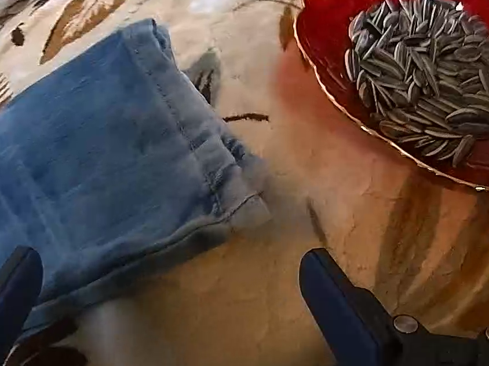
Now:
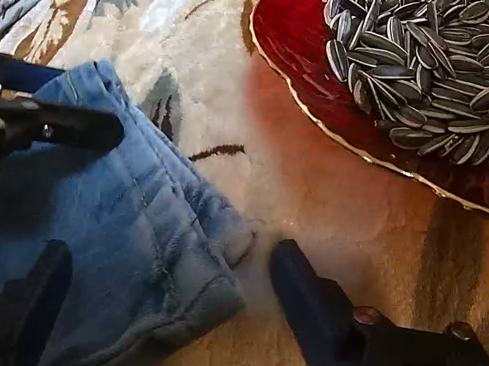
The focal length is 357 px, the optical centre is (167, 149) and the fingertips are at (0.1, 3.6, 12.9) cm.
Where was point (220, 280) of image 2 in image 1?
[255, 197]
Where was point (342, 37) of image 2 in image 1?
[359, 49]
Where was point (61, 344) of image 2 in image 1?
[105, 241]
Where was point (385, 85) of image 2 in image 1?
[383, 90]
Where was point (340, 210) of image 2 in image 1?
[335, 172]
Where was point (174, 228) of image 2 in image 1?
[222, 162]
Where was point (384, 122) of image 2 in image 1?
[377, 115]
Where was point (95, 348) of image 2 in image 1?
[145, 242]
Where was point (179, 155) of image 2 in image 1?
[216, 115]
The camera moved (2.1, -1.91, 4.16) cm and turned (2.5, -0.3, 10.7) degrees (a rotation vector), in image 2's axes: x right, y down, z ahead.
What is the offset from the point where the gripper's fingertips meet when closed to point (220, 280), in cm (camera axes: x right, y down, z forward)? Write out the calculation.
Same point in image 1: (255, 197)
Lens distortion: too large to triangulate
Depth by eye ≈ 11.3 cm
Right of the camera ≈ 1.8 cm
Down from the camera ≈ 4.4 cm
Offset = (right, down, depth) - fingertips = (1.8, 4.4, 11.3) - (0.1, 3.6, 12.9) = (1.7, 0.8, -1.6) cm
Between the fingers? yes
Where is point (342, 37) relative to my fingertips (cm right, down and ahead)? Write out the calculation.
Same point in image 1: (359, 49)
Lens distortion: too large to triangulate
Depth by eye ≈ 14.6 cm
Right of the camera ≈ 8.2 cm
Down from the camera ≈ -5.2 cm
Offset = (right, down, depth) - fingertips = (8.2, -5.2, 14.6) - (0.1, 3.6, 12.9) = (8.1, -8.8, 1.7) cm
Between the fingers? no
